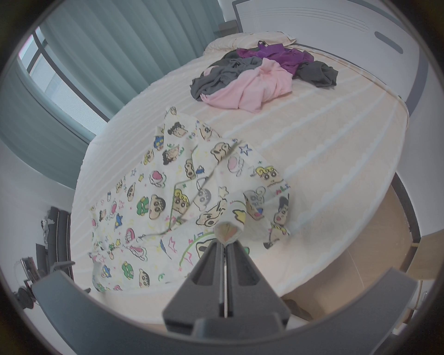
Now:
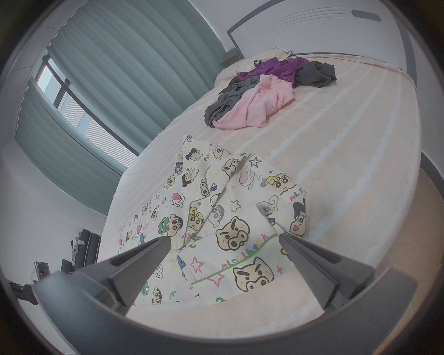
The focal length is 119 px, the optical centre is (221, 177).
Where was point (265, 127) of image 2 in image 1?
[258, 114]
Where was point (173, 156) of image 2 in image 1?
[151, 127]
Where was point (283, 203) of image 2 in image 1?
[269, 195]
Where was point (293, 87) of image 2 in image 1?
[293, 79]
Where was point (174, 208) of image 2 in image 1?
[155, 188]
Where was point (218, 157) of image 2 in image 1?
[206, 137]
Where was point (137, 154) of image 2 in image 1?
[107, 120]
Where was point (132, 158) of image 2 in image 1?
[102, 125]
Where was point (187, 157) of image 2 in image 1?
[169, 132]
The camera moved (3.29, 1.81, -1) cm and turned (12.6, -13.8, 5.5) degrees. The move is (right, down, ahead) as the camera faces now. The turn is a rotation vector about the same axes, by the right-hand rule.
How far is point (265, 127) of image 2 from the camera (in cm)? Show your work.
Same point in image 1: (258, 114)
Lens distortion: too large to triangulate
Depth ≈ 28.4 cm
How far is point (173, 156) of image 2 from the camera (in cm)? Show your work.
Same point in image 1: (151, 127)
Lens distortion: too large to triangulate
Depth ≈ 50.7 cm
